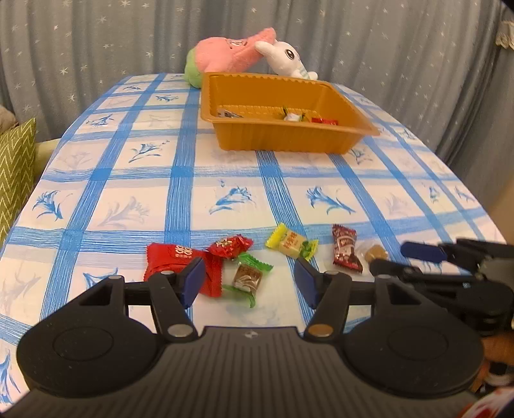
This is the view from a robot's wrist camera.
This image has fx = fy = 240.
estimated width of the red candy seen at x=229, y=247: 2 centimetres.
the red candy seen at x=229, y=247 real-world length: 4 centimetres.
which farther the red candy seen at x=229, y=247 or the pink plush: The pink plush.
